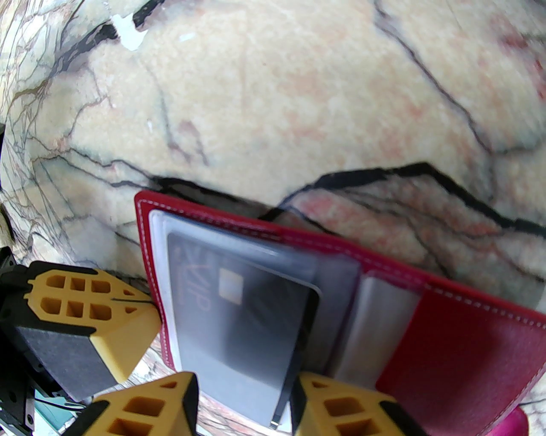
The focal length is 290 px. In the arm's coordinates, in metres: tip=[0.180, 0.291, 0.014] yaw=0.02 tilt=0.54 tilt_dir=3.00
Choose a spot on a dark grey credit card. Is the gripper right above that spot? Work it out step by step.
Dark grey credit card: pixel (247, 311)
Going straight down, the gripper lands at: (254, 360)
Gap right in the picture ~ -0.004 m
Gap up in the picture ~ 0.021 m
Picture right, in the arm's axes = (cos(yaw), sin(yaw)) = (cos(0.02), sin(0.02)) = (1.000, 0.020)
Picture up, in the arm's axes = (-sin(yaw), cos(yaw)) = (-0.020, 1.000)
Move = gap right * picture right + gap up * picture up = -0.004 * (1.000, 0.020) + 0.021 * (-0.020, 1.000) = (-0.004, 0.021) m
Goal = tip + move = (0.180, 0.291) + (-0.004, 0.021) = (0.176, 0.312) m
Length of the move = sqrt((-0.004)**2 + 0.021**2) = 0.021 m
Lined up (within 0.02 m)? 0.021 >= 0.02, so no
